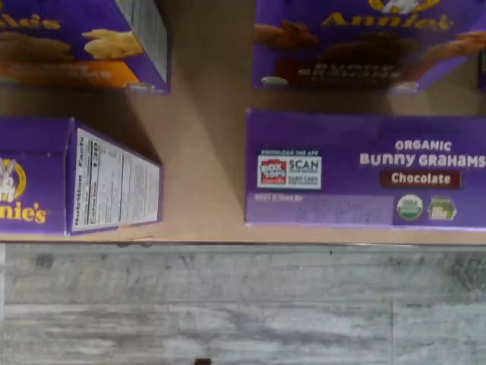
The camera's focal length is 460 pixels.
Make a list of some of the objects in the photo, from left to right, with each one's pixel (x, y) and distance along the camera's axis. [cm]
1. purple snack box: [58, 176], 17.8 cm
2. purple snack box: [122, 44], 26.9 cm
3. purple snack box: [399, 46], 27.0 cm
4. purple snack box: [402, 172], 17.7 cm

